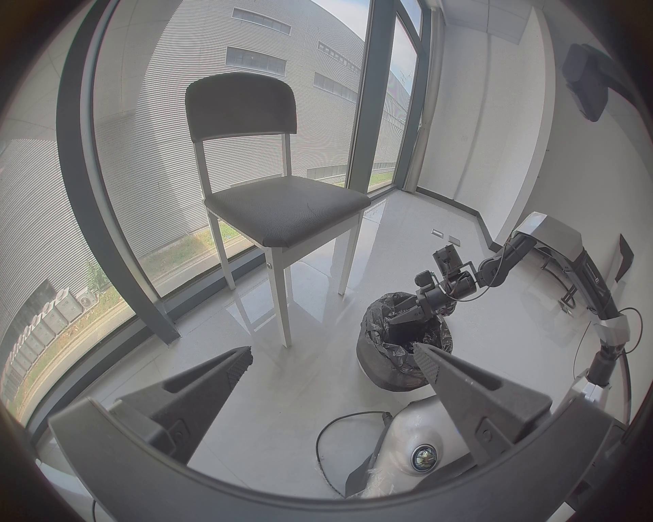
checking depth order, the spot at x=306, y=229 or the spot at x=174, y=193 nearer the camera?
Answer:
The spot at x=306, y=229
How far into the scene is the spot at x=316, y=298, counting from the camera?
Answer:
74.7 cm
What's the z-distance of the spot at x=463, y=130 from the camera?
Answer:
161.7 cm
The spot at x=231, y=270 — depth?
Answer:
70.6 cm
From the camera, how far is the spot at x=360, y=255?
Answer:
103.2 cm
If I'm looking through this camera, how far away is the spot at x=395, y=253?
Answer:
108.9 cm
